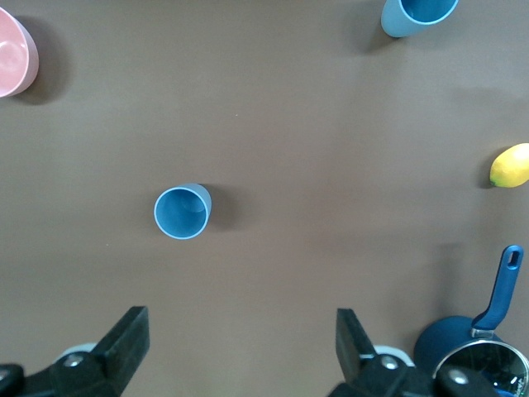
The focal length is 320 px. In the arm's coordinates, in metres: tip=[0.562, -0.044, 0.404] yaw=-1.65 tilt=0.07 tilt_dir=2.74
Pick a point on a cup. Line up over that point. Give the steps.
Cup: at (183, 208)
Going straight down, the gripper lands at: (263, 191)
Offset right in the image ≈ -0.139 m
Offset up in the image ≈ -0.027 m
Image right, in the arm's axes = (cos(yaw), sin(yaw)) = (cos(-1.65), sin(-1.65)) = (-0.079, -0.997)
Image up, in the arm's axes = (-sin(yaw), cos(yaw)) = (0.997, -0.079)
Move = offset right * image right + offset up * image up = -0.139 * (-0.079, -0.997) + (-0.027) * (0.997, -0.079) = (-0.016, 0.141) m
Goal = tip + move = (0.562, -0.044) + (-0.016, 0.141) = (0.546, 0.097) m
Length of the move = sqrt((-0.016)^2 + 0.141^2) = 0.142 m
Already lined up (within 0.02 m)? 0.142 >= 0.02, so no
